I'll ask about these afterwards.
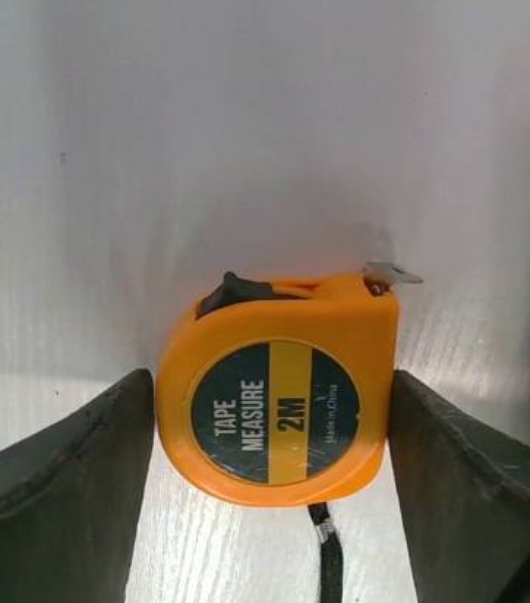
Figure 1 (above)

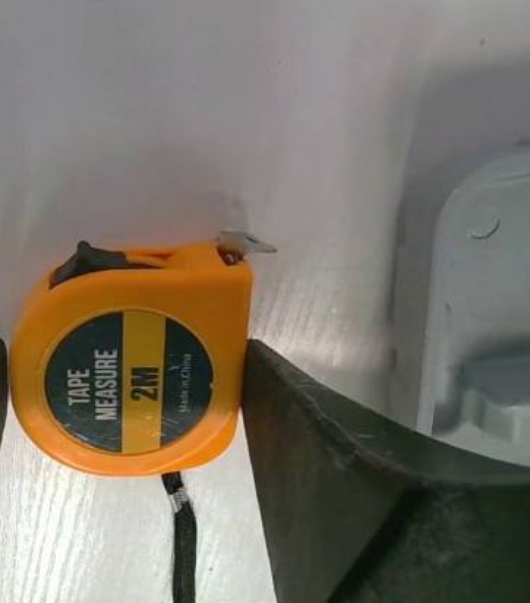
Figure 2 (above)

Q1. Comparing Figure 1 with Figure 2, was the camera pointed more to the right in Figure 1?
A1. no

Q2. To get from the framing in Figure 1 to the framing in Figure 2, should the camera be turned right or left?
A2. right

